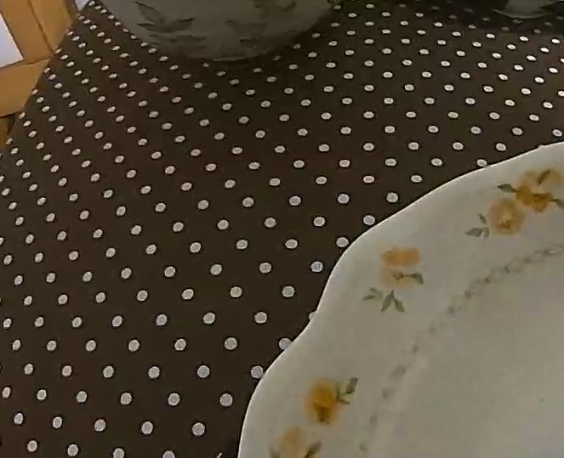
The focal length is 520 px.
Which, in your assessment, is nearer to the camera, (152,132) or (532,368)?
(532,368)

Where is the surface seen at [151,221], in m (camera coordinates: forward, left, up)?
(0.184, 0.047, 0.004)

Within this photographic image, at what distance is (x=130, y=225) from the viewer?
7.27 inches

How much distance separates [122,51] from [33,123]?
5.8cm

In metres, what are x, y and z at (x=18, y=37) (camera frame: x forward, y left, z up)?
(0.587, 0.353, 0.252)

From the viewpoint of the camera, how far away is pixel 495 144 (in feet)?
0.596

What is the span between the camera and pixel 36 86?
0.835 feet

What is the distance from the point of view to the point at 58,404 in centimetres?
15.0

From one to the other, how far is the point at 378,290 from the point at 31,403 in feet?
0.390

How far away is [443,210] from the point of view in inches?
4.87

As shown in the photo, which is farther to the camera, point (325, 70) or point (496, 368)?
point (325, 70)

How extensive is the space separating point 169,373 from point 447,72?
0.527 ft

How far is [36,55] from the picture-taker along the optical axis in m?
0.611

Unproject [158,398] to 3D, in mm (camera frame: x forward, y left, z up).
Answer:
(146, 38, -48)

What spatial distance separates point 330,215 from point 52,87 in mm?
175

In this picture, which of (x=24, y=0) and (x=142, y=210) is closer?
(x=142, y=210)

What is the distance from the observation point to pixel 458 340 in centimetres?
12.3

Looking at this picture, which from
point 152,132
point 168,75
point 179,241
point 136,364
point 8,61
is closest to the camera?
point 136,364

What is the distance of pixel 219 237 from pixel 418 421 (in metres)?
0.090

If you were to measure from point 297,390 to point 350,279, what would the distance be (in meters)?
0.028

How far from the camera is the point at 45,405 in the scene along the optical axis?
0.151m

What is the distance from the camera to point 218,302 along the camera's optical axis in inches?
6.34

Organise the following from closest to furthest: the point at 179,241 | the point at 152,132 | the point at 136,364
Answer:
the point at 136,364 → the point at 179,241 → the point at 152,132
